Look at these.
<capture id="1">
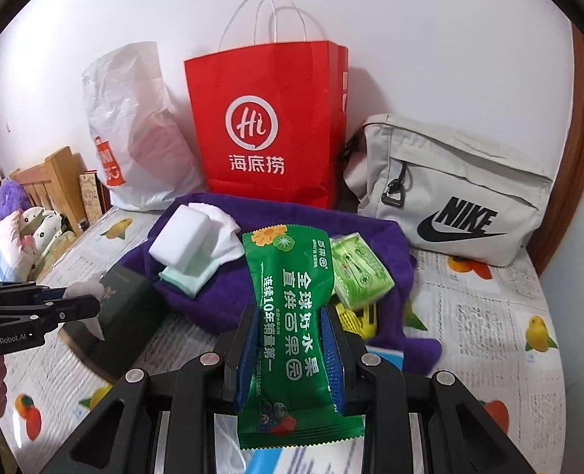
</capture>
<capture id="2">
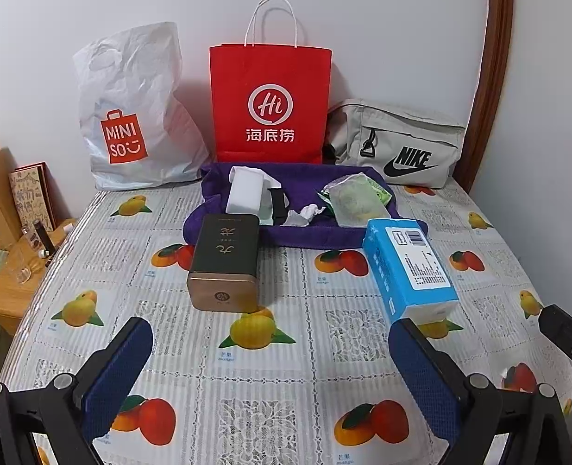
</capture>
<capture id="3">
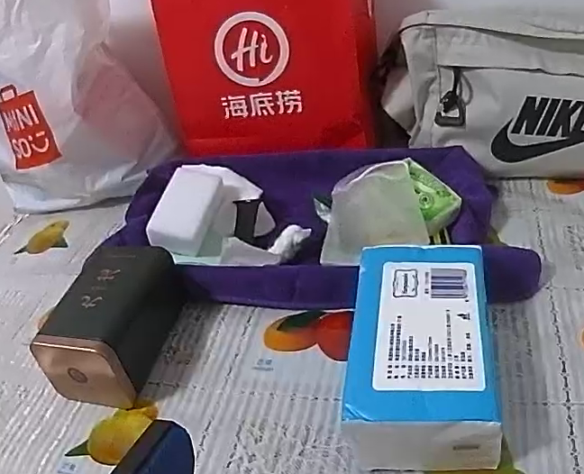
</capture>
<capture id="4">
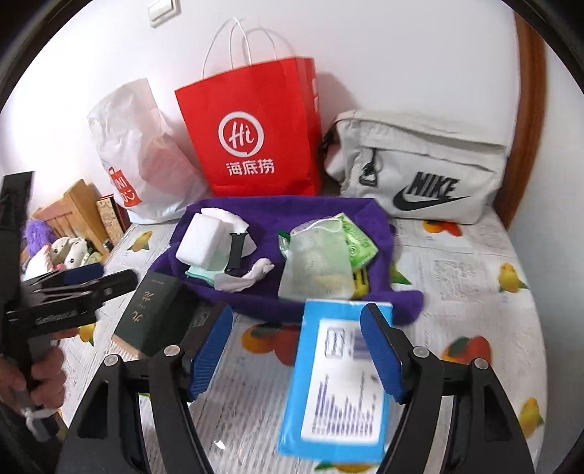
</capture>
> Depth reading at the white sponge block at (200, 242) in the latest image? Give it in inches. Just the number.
12.3
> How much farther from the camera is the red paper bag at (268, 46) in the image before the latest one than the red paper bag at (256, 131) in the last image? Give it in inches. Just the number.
9.6
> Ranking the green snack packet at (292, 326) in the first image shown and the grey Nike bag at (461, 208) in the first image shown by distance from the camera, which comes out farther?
grey Nike bag
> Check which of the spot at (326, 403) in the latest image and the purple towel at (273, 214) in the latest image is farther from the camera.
purple towel at (273, 214) in the latest image
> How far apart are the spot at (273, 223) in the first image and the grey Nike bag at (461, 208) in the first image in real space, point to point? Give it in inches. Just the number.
10.8
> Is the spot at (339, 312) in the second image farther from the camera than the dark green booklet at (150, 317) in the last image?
Yes
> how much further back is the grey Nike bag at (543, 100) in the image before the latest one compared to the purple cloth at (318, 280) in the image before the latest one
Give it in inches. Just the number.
3.0
